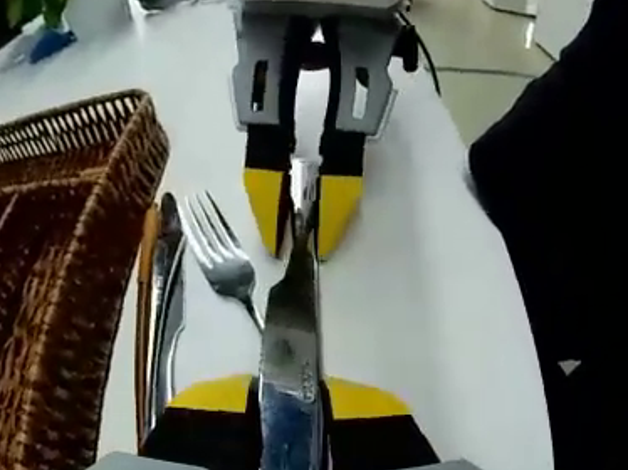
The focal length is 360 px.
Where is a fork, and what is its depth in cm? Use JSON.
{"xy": [222, 249], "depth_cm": 20.7}
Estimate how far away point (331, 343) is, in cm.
16.3
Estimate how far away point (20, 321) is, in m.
0.168
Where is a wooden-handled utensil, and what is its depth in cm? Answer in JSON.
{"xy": [148, 308], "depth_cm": 17.9}
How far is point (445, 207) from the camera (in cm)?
21.0
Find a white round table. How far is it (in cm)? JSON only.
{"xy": [440, 274], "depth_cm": 18.0}
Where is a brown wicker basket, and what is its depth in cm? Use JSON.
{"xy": [20, 308], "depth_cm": 17.4}
